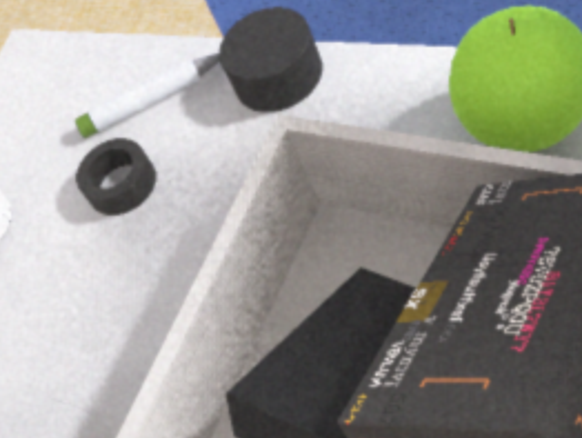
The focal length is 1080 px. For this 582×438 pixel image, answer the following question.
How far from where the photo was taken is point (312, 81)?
0.718 m

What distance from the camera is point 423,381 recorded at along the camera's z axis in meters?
0.437

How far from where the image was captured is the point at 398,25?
3.547 ft

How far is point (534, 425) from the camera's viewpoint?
386mm

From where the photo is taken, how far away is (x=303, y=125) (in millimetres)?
607

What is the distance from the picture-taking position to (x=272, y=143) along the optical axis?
607 millimetres

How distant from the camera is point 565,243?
47.0 centimetres
